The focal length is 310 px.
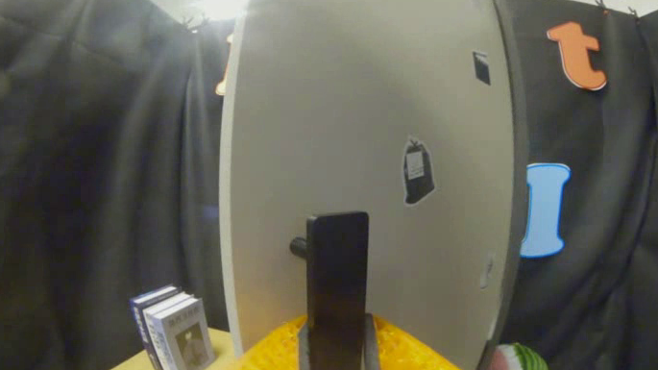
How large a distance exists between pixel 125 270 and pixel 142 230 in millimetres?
148

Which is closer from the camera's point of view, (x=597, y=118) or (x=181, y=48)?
(x=597, y=118)

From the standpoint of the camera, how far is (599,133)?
0.67 metres

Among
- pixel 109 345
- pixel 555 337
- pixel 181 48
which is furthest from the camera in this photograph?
pixel 181 48

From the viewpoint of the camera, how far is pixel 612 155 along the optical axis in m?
0.65

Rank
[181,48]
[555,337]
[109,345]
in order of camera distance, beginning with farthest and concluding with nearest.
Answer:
[181,48], [555,337], [109,345]

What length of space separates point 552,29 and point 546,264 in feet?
2.75

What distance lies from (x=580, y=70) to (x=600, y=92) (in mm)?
101

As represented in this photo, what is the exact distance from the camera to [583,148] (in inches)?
27.09

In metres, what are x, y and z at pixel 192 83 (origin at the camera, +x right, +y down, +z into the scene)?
(-0.471, -0.399, 0.959)

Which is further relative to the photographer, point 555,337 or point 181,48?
point 181,48

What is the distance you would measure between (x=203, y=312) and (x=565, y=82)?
1.22 m

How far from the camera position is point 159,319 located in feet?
1.71

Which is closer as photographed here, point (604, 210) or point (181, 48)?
point (604, 210)

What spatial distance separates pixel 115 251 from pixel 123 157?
0.969 feet

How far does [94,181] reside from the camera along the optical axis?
0.66m

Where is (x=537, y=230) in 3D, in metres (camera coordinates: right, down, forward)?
(0.588, 0.145, 0.745)

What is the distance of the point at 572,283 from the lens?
712mm

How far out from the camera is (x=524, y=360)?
0.53m

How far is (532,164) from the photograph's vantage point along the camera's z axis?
738 millimetres

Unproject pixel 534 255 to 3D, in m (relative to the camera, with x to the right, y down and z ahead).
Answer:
(0.590, 0.232, 0.750)

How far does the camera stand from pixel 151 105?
2.759 feet

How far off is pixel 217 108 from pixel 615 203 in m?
1.28
